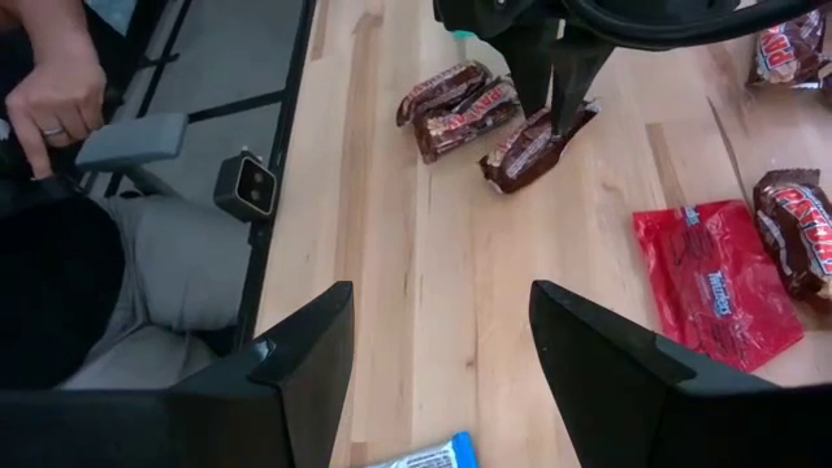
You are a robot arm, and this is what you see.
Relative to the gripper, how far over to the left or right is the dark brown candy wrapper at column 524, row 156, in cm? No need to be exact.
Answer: Right 7 centimeters.
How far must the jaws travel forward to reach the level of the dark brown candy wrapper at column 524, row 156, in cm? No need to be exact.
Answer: Approx. 21 centimeters.
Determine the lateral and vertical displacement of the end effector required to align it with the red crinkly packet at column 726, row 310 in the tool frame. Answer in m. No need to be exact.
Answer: Right 0.16 meters; down 0.07 meters.
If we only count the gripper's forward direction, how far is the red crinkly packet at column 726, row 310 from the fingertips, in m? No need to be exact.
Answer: Approx. 0.11 meters.
